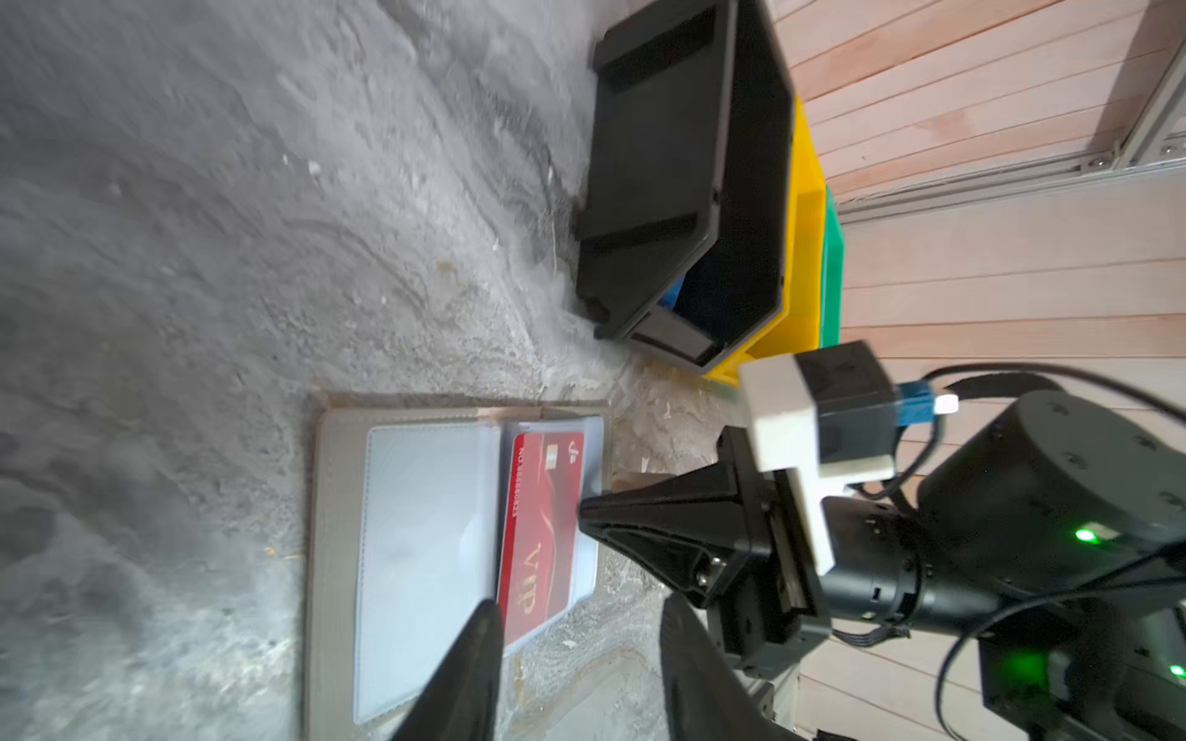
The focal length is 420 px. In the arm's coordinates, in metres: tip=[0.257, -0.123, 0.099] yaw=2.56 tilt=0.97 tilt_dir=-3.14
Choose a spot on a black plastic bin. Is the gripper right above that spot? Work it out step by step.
Black plastic bin: at (689, 163)
Spot straight below the gripper: (387, 536)
Offset right in the picture ≈ 0.101 m
Offset up in the picture ≈ 0.143 m
Picture right, in the arm's axes = (cos(yaw), sin(yaw)) = (cos(2.56), sin(2.56)) = (-0.836, 0.549)
Picture up, in the arm's axes = (-sin(yaw), cos(yaw)) = (-0.549, -0.836)
Move = offset right × picture right + offset up × picture up = 0.101 × (-0.836, 0.549) + 0.143 × (-0.549, -0.836) = (-0.163, -0.064) m
New position = tip + move = (0.257, -0.123) + (-0.163, -0.064) = (0.094, -0.187) m
Distance to move = √((-0.163)² + (-0.064)²) = 0.175 m
Lined up (within 0.02 m)? 0.175 ≥ 0.02, so no
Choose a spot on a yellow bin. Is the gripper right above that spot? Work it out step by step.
Yellow bin: at (792, 330)
Spot straight below the gripper: (387, 536)
Offset right in the picture ≈ 0.326 m
Offset up in the picture ≈ 0.094 m
Picture right, in the arm's axes = (cos(yaw), sin(yaw)) = (cos(2.56), sin(2.56)) = (-0.836, 0.549)
Picture up, in the arm's axes = (-sin(yaw), cos(yaw)) = (-0.549, -0.836)
Move = offset right × picture right + offset up × picture up = 0.326 × (-0.836, 0.549) + 0.094 × (-0.549, -0.836) = (-0.324, 0.100) m
New position = tip + move = (0.257, -0.123) + (-0.324, 0.100) = (-0.067, -0.023) m
Distance to move = √((-0.324)² + 0.100²) = 0.339 m
Lined up (within 0.02 m)? 0.339 ≥ 0.02, so no
